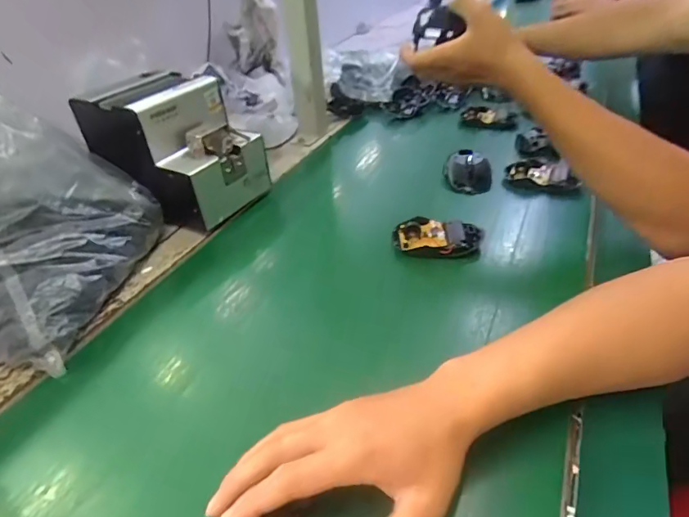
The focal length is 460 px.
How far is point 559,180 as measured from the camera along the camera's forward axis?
58.2cm

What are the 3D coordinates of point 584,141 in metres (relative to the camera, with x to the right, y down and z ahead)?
(0.229, -0.111, 0.436)

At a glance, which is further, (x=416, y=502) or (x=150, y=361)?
(x=150, y=361)

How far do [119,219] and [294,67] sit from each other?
387 mm

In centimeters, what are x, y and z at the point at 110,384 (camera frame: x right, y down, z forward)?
(-25.1, 13.5, 49.1)

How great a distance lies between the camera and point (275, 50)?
0.929m

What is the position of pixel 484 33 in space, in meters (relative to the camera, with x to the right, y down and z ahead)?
(0.167, -0.269, 0.546)

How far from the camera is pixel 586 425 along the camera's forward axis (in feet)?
1.045

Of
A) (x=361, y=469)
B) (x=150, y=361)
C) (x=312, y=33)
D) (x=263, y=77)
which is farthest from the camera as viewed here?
(x=263, y=77)

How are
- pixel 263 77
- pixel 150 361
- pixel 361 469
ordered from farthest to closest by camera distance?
pixel 263 77 → pixel 150 361 → pixel 361 469

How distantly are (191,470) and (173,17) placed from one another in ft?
2.632

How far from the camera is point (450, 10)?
0.507m

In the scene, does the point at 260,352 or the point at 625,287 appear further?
the point at 260,352

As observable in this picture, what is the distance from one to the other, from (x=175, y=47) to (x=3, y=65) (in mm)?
404

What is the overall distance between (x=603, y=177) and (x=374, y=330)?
278 millimetres

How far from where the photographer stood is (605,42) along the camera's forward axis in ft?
2.755

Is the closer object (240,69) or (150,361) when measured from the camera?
(150,361)

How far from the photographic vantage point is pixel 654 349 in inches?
12.40

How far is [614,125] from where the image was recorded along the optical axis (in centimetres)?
42.2

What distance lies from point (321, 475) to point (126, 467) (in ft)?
1.187

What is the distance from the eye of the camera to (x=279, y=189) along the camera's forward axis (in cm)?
63.2

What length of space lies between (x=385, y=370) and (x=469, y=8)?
39.4 cm

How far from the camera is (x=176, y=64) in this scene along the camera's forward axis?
0.964 meters
